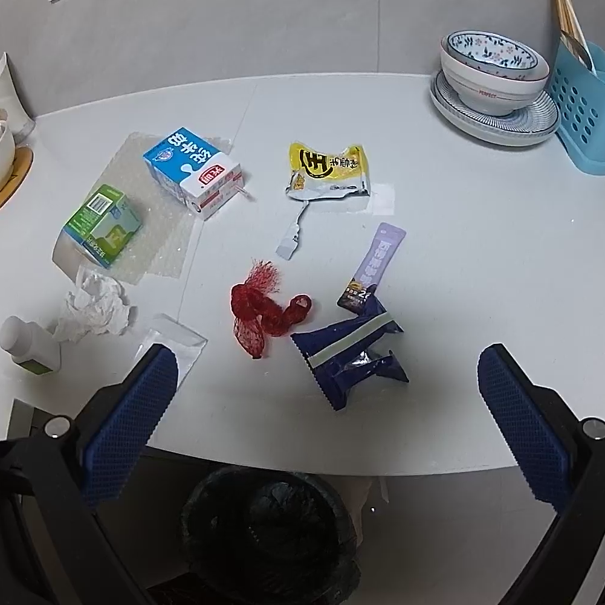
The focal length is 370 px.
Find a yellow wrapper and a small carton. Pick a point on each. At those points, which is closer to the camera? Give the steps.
Yellow wrapper: pixel (320, 175), depth ~ 41.6 cm
Small carton: pixel (102, 227), depth ~ 34.0 cm
Compare the depths: 34.0 < 41.6
Closer: small carton
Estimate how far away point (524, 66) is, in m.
0.43
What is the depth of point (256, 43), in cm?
51.2
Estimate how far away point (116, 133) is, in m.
0.52
